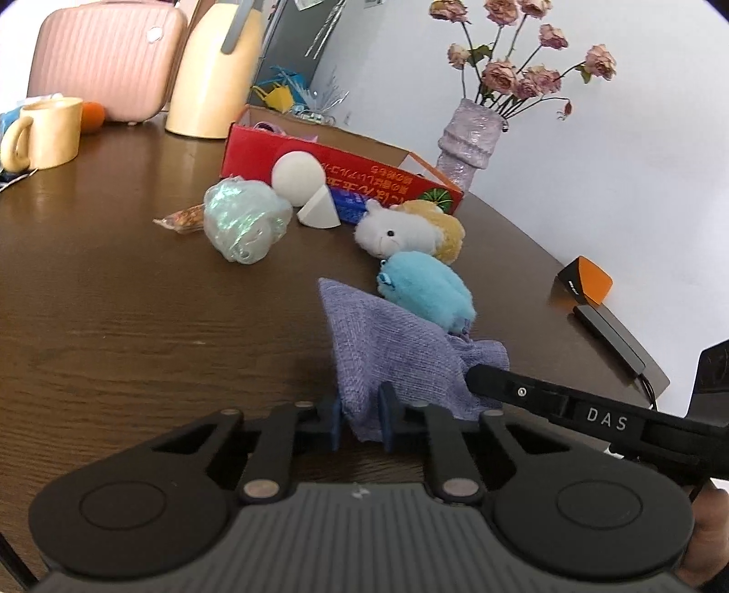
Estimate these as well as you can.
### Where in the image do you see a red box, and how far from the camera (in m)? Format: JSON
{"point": [322, 156], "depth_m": 0.38}

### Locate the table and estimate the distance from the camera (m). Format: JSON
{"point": [114, 319], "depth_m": 0.16}

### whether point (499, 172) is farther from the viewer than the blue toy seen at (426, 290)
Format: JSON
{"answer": true}

